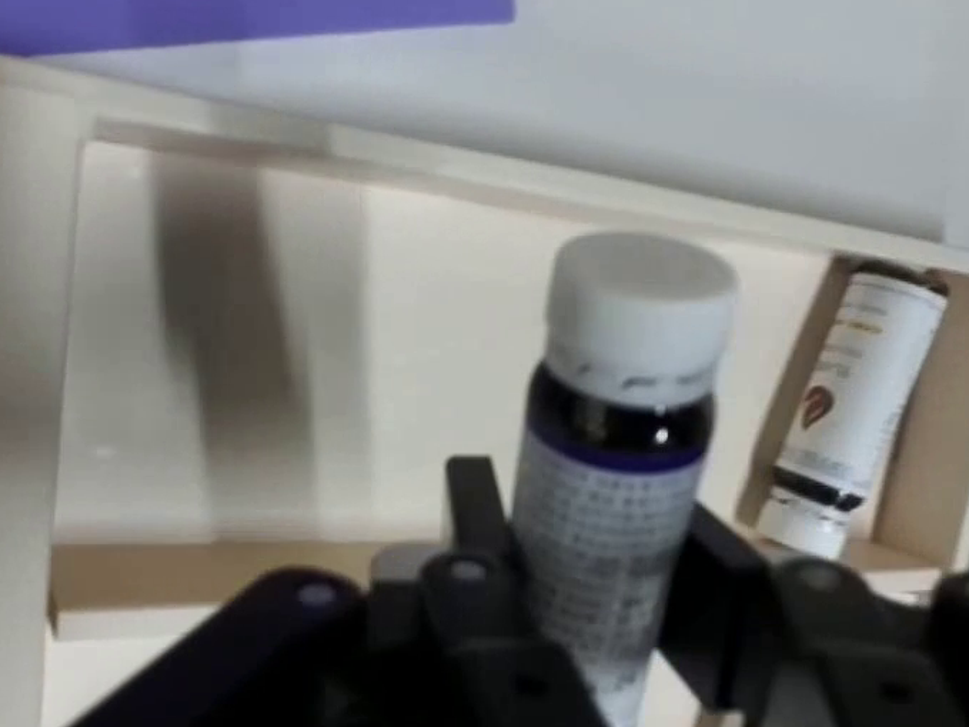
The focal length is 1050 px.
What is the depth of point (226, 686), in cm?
10.3
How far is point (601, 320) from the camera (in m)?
0.119
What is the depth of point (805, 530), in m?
0.279
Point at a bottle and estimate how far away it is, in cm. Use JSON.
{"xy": [640, 287], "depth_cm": 11.9}
